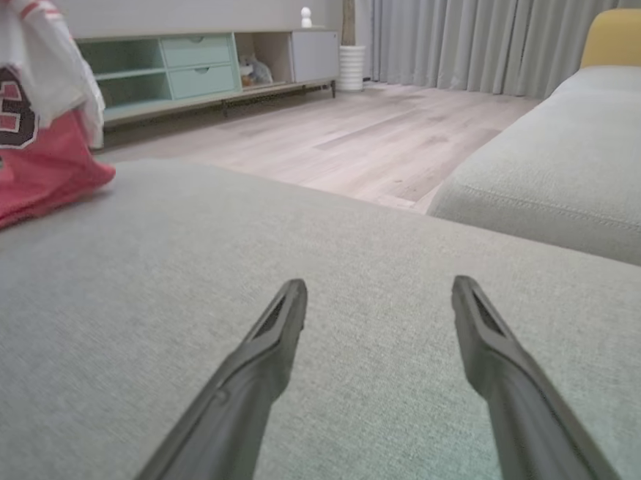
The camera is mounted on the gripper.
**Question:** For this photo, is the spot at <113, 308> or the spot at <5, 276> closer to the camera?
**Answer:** spot at <113, 308>

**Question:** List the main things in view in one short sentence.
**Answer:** In view are a grey sofa, red and white clothing, a low cabinet with drawers, a white plant pot, grey curtains, a yellow cushion or backrest, a wood-look floor and two gripper fingers.

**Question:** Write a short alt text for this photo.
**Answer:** Open gripper over a grey sofa in a living room

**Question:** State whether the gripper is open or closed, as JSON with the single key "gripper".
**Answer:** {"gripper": "open"}

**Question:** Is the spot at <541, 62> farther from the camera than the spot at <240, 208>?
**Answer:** Yes.

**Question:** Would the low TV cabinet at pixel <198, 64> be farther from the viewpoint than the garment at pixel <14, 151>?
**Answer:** Yes.

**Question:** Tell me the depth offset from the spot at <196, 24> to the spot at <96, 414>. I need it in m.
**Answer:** -2.248

